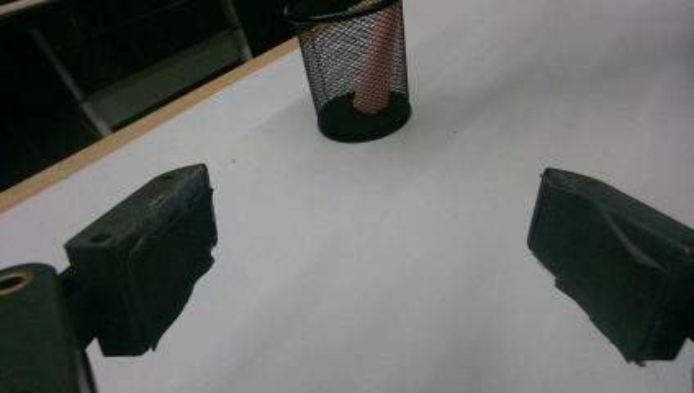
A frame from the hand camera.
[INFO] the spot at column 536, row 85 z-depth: 31.0 cm
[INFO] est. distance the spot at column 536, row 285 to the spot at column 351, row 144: 17.2 cm
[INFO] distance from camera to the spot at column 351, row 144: 29.1 cm
